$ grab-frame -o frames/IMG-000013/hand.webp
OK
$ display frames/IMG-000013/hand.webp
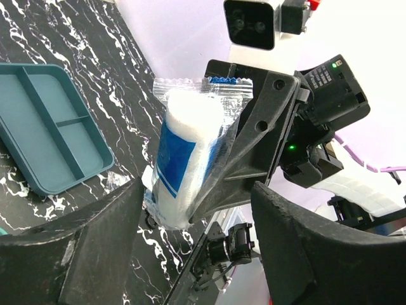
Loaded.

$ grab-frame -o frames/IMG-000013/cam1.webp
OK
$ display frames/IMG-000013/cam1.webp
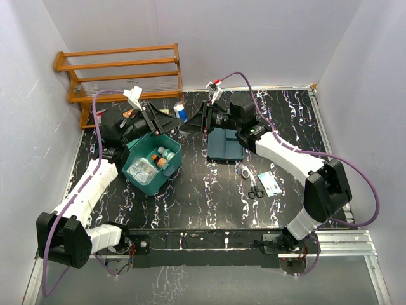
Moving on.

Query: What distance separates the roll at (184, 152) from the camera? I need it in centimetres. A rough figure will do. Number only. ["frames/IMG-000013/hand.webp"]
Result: 12
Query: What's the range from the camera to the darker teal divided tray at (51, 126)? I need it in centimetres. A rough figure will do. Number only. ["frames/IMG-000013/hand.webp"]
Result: 42
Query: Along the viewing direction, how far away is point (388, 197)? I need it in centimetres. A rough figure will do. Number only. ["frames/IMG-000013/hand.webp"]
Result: 38
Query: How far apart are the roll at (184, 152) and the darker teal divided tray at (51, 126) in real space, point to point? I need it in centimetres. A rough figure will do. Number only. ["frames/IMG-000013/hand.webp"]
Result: 38
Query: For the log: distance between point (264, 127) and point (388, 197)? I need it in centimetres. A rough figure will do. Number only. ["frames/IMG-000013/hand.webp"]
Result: 33
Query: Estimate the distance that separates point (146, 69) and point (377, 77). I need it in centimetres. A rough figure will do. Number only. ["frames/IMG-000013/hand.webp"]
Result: 64
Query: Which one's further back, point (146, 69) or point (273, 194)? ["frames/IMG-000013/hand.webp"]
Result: point (146, 69)
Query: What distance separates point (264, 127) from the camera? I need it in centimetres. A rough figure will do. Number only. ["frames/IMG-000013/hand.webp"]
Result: 18
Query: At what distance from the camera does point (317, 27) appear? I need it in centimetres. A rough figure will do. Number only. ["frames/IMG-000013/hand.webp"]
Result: 65
